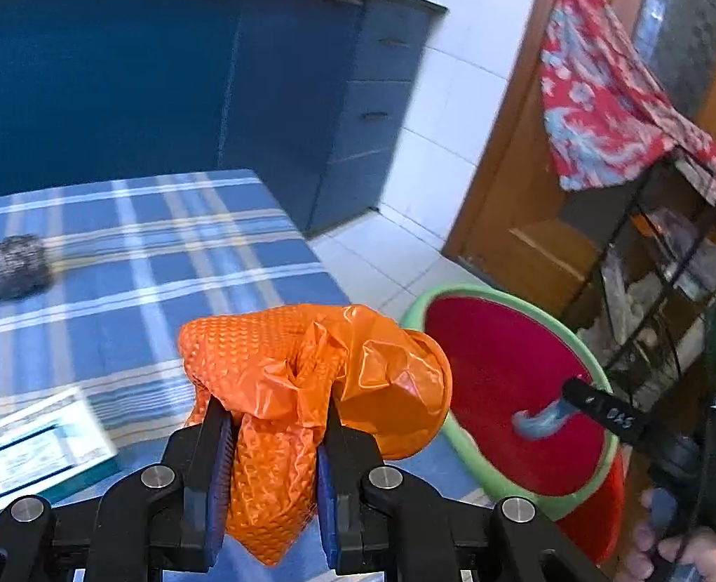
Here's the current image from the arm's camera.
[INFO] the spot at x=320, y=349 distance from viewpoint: 107 millimetres
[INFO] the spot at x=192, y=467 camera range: 75 millimetres
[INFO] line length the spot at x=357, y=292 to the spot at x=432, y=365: 1132 millimetres
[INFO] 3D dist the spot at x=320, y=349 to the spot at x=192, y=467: 44 millimetres
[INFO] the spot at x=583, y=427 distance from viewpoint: 397 millimetres
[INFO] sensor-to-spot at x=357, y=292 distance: 1248 millimetres
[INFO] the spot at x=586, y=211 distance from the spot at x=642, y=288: 282 millimetres
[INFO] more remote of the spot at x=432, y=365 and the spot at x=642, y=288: the spot at x=642, y=288
